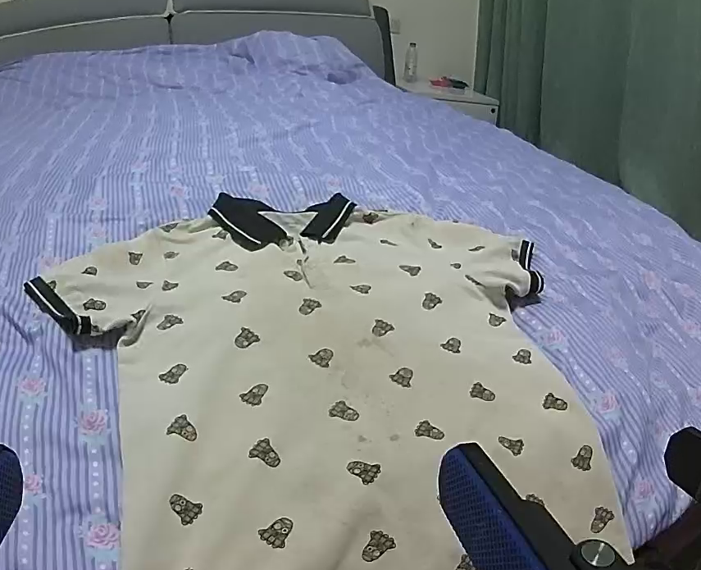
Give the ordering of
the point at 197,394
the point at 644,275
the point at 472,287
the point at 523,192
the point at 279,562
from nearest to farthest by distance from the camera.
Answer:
the point at 279,562
the point at 197,394
the point at 472,287
the point at 644,275
the point at 523,192

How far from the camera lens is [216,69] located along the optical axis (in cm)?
145.2

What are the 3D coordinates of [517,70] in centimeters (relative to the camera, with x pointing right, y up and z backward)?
(80.5, 95.7, -207.0)

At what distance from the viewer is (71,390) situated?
1.057 feet

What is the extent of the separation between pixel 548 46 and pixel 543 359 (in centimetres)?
191.3

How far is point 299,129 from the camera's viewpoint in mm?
883

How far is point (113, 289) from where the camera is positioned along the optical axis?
1.358 feet

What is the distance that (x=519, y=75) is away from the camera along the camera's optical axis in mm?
2066

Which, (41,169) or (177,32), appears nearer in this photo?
(41,169)

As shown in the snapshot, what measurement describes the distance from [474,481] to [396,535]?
0.217m

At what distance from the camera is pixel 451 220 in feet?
2.057

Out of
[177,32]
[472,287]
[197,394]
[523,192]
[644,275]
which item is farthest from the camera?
[177,32]

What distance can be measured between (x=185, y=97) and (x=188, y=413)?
1.034 meters

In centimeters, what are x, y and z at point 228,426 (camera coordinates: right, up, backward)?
(-8.0, -9.5, -32.1)

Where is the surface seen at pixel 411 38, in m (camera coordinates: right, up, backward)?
(0.362, 1.234, -2.337)

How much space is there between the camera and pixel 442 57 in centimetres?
242.9

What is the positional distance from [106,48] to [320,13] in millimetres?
899

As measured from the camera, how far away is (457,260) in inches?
21.11

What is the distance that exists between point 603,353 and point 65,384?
1.555 ft

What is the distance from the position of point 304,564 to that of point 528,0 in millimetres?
2294

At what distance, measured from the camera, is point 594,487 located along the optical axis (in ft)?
1.107

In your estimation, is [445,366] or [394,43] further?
[394,43]

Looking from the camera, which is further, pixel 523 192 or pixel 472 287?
pixel 523 192
